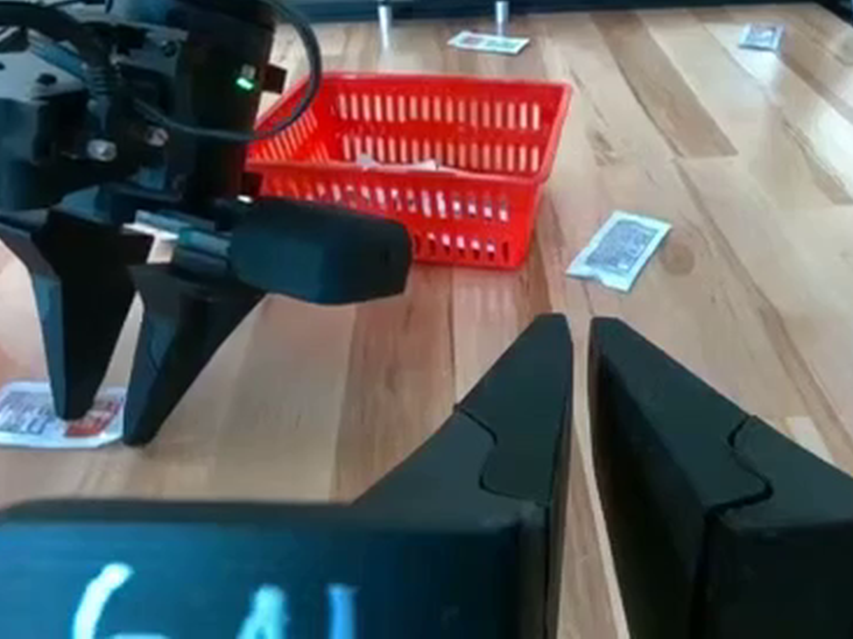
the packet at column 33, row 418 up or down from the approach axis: down
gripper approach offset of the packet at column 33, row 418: 14.9 centimetres
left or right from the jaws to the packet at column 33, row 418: left
